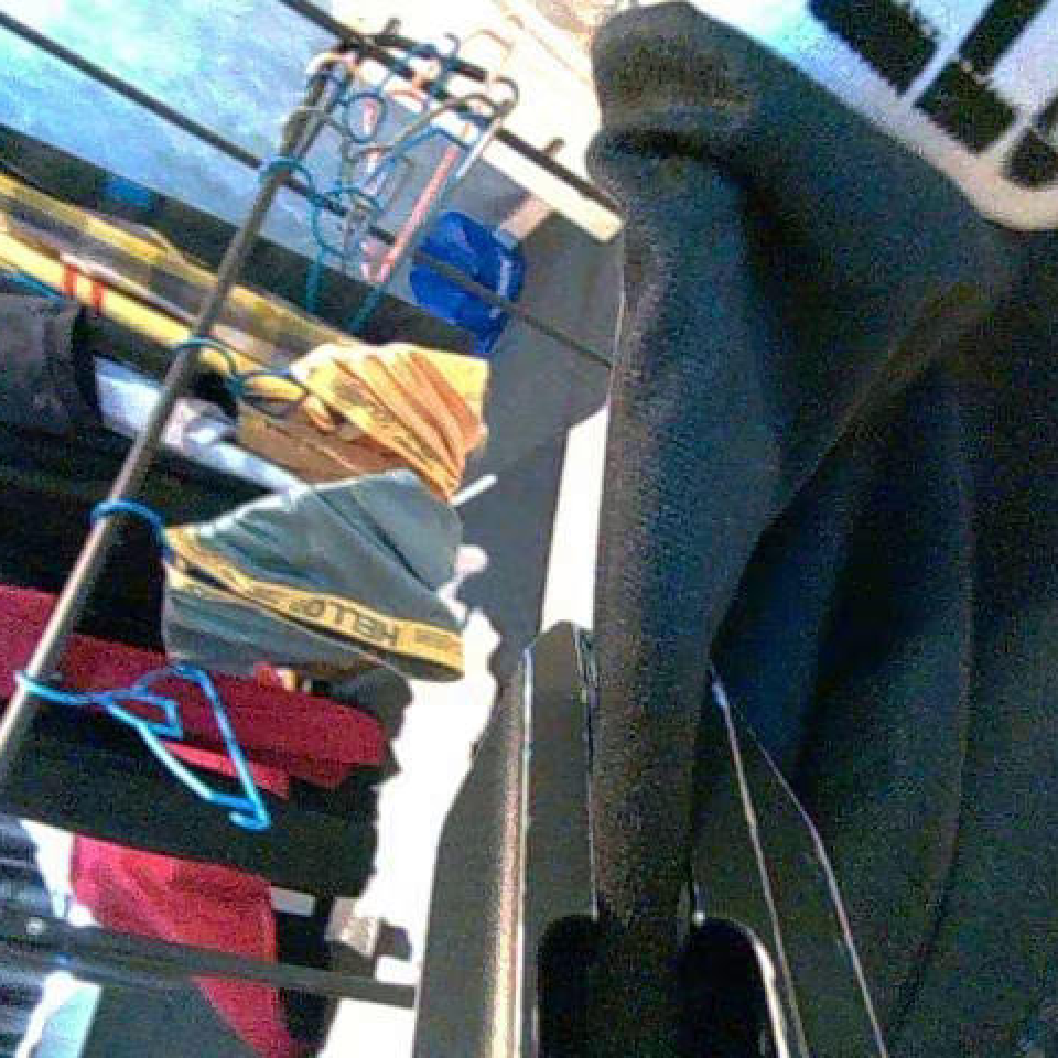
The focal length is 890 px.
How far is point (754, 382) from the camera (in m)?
0.08
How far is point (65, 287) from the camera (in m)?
0.83
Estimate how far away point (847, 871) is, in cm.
9.3
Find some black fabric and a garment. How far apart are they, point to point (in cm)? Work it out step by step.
Black fabric: at (904, 424), depth ≈ 11.1 cm
Garment: at (318, 583), depth ≈ 78.1 cm
Offset across the image ≈ 25.1 cm
Depth offset = 78.1 − 11.1 = 67.0 cm
Distance = √(offset across the image² + depth offset²) = √(25.1² + 67.0²) = 71.5 cm
